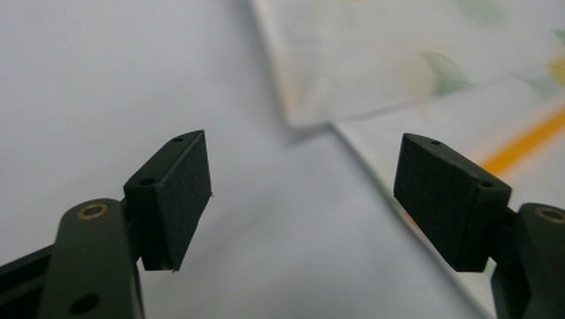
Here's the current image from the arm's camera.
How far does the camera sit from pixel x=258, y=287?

0.130 m

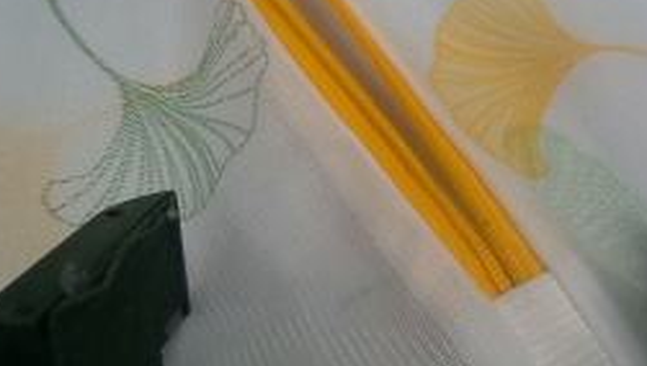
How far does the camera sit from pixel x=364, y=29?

0.122 m

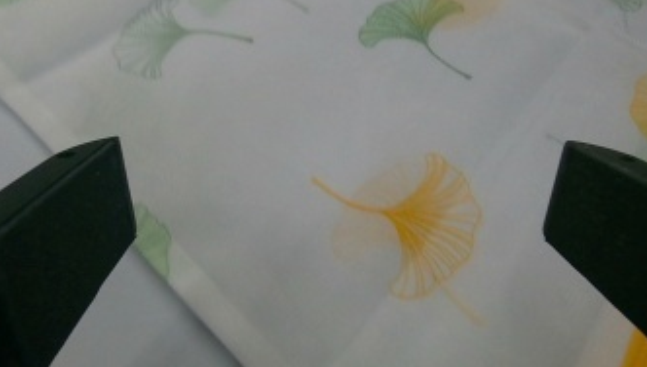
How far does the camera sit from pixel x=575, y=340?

0.135 m

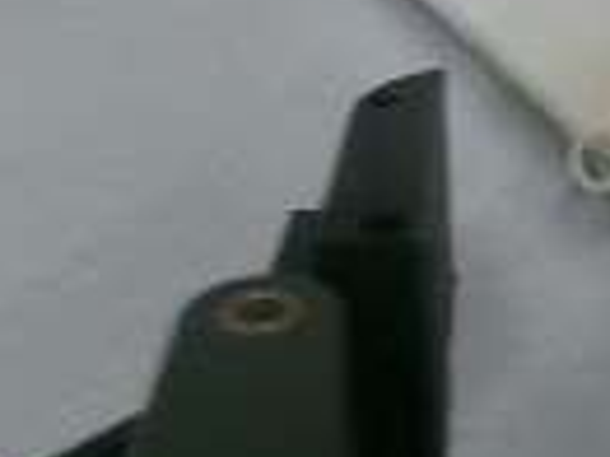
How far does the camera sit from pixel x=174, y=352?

0.073 m

